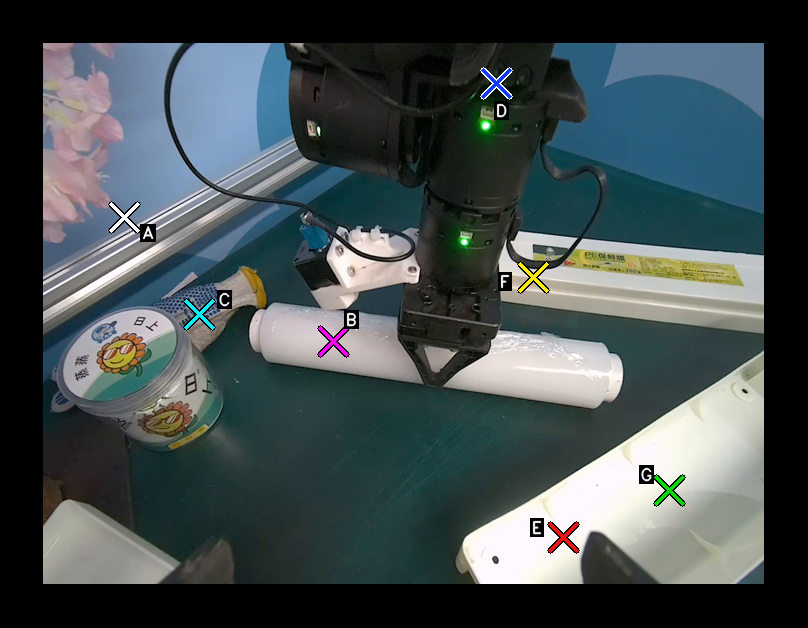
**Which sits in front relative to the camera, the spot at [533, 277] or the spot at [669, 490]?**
Weighing the spot at [533, 277] against the spot at [669, 490] for camera distance, the nearer is the spot at [669, 490].

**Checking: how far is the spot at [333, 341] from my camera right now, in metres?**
The distance between the lens and the spot at [333, 341] is 0.302 m.

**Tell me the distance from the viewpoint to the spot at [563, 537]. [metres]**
In camera coordinates, the spot at [563, 537] has a depth of 0.246 m.

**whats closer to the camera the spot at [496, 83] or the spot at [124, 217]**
In the comparison between the spot at [496, 83] and the spot at [124, 217], the closer to the camera is the spot at [496, 83].

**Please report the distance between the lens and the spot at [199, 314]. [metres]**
The distance from the camera to the spot at [199, 314] is 0.352 m.

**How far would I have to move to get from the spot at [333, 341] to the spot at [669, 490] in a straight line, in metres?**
The direct distance between the spot at [333, 341] and the spot at [669, 490] works out to 0.292 m.

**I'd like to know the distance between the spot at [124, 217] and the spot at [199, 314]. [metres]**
distance from the spot at [124, 217] to the spot at [199, 314] is roughly 0.111 m

